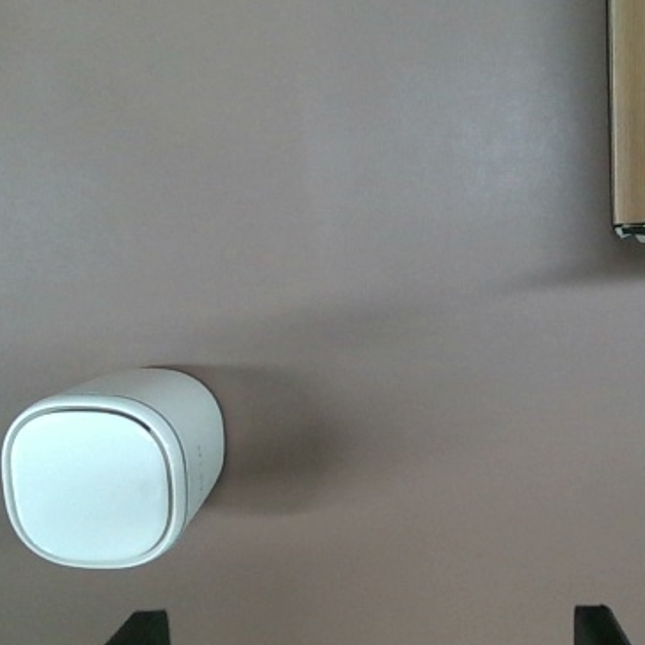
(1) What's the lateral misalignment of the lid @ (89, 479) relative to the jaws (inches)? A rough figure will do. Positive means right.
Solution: -9
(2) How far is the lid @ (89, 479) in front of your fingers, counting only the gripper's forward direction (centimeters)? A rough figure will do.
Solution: 32
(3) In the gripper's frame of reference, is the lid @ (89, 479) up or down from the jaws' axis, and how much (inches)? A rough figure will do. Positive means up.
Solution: -3
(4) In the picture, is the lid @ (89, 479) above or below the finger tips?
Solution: above
